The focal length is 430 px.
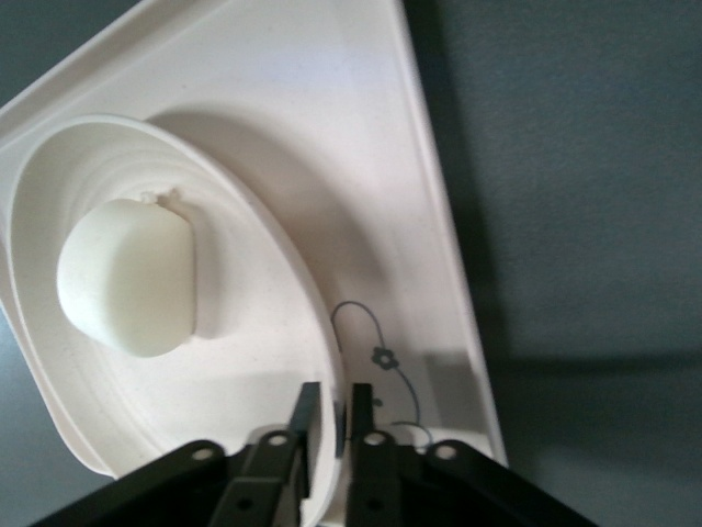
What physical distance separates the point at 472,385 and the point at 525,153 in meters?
0.077

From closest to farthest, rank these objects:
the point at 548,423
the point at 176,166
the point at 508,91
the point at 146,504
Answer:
1. the point at 146,504
2. the point at 508,91
3. the point at 548,423
4. the point at 176,166

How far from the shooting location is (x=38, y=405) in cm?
31.2

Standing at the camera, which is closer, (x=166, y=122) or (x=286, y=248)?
(x=286, y=248)

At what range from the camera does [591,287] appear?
0.396 ft

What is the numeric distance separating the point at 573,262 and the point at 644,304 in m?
0.021

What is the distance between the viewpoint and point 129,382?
0.744ft

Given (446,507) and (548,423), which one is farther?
(548,423)

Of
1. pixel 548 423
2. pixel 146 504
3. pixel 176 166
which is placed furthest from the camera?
pixel 176 166

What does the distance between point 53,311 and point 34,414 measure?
16.3 cm

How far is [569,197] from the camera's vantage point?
11.7cm

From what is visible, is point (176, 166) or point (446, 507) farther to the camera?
point (176, 166)

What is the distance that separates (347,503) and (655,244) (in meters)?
0.100

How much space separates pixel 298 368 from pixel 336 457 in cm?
3.6

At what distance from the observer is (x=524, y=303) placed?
0.429ft

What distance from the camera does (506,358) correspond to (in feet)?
0.456

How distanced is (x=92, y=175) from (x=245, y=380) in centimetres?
11.4

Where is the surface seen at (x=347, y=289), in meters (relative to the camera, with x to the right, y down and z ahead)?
(-0.002, 0.009, 0.155)

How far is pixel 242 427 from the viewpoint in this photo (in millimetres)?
197

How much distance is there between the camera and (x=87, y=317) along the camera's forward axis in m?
0.152

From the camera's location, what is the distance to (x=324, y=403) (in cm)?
16.6

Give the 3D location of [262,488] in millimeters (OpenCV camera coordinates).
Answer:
(-20, 49, 92)

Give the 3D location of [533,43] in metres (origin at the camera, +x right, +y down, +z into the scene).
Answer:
(0.047, -0.058, 0.110)
